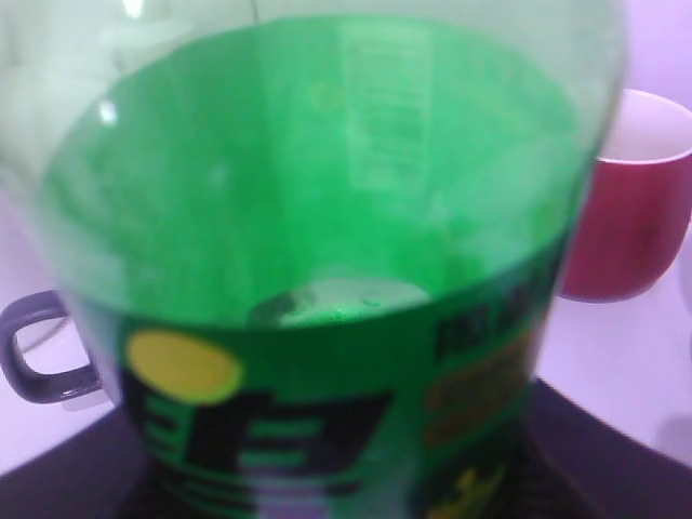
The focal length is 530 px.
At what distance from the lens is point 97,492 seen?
0.195ft

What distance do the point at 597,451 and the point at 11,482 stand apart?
7.1cm

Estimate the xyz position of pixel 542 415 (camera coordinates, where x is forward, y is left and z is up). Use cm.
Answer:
(7.7, -2.8, -2.5)

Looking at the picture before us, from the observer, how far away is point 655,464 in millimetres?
64

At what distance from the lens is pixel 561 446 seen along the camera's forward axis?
6.9 centimetres

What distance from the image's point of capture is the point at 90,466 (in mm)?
65

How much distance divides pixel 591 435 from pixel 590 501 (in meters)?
0.02

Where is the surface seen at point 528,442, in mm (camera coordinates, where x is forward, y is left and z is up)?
(70, -23, -26)

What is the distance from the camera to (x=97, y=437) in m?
0.07

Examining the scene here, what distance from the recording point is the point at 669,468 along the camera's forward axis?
0.209ft

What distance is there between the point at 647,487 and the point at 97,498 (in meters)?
0.06

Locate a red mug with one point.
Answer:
(627,207)

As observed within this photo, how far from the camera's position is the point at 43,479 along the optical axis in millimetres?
63

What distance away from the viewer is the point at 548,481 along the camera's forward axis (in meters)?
0.06
